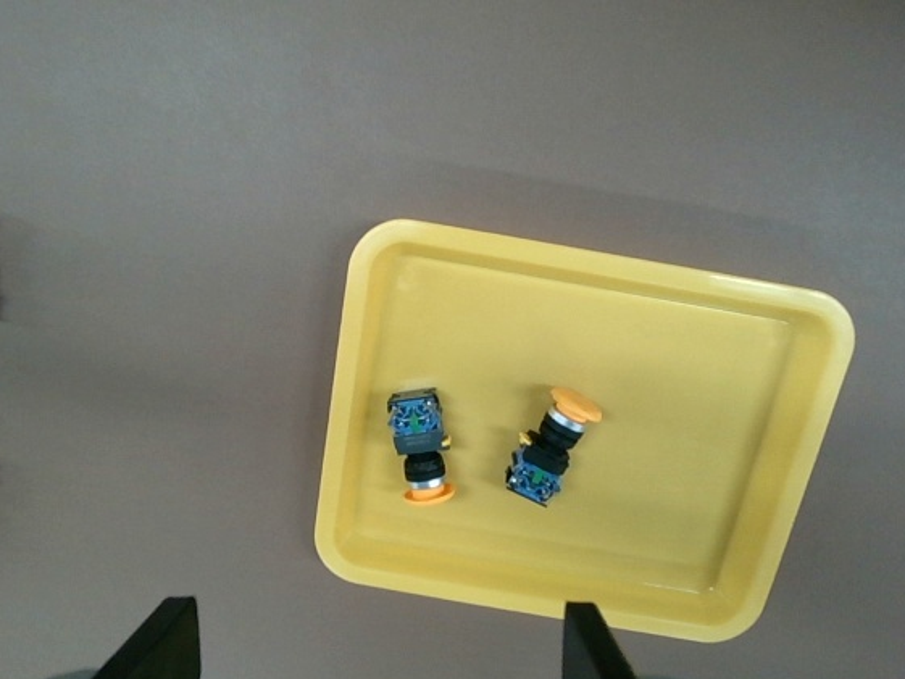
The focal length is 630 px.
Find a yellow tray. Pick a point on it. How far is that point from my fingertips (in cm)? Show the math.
Where the fingertips would meet: pixel (388, 616), depth ≈ 16.4 cm
Yellow tray: pixel (713, 371), depth ≈ 43.8 cm
Forward = object depth − fingertip depth = 43.8 − 16.4 = 27.4 cm
Right of the fingertips ≈ 21.1 cm
Down from the fingertips ≈ -7.2 cm
Total distance = √(forward² + right² + down²) = √(27.4² + 21.1² + (-7.2)²) = 35.3 cm
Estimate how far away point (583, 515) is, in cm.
47.2
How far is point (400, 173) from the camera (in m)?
0.416
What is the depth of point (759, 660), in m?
0.495
